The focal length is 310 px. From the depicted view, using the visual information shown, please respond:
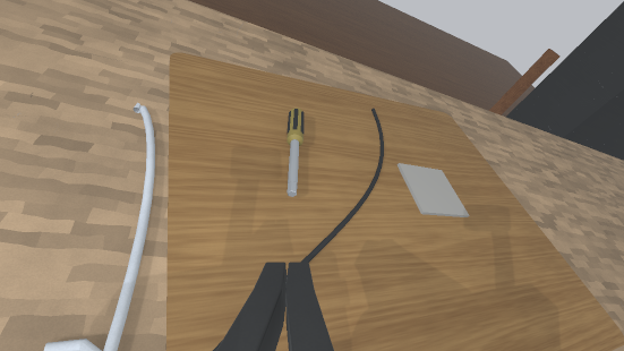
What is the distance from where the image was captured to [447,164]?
398 millimetres

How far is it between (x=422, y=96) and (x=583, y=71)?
96.1cm

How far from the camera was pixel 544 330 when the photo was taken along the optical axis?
26.8 cm

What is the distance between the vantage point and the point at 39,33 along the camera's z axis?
0.880 feet

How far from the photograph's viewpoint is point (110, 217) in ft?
0.621

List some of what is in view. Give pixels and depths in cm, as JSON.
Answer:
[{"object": "tile", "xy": [432, 191], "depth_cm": 33.6}, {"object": "screwdriver", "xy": [295, 143], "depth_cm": 28.5}]

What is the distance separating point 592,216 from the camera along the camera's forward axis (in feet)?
1.554

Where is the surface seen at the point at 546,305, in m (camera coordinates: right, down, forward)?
(0.222, 0.123, 0.292)

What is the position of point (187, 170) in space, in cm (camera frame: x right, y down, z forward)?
(-9.2, -0.4, 23.3)

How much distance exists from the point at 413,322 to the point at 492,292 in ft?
0.331

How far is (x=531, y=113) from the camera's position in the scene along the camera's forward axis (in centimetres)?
121.6

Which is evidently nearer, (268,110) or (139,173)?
(139,173)

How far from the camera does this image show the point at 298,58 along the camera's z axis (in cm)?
43.1

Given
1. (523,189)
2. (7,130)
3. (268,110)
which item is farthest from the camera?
(523,189)

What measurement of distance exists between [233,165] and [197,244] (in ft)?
0.249

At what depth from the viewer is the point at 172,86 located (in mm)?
289

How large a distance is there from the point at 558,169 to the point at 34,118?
0.713 meters
